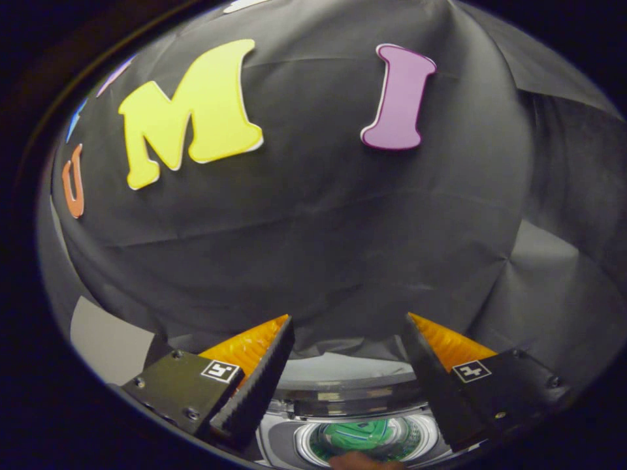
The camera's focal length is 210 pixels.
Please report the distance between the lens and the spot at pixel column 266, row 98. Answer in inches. Approximately 11.3 inches.
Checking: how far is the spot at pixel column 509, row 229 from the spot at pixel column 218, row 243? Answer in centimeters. My estimate is 69.4 centimeters.
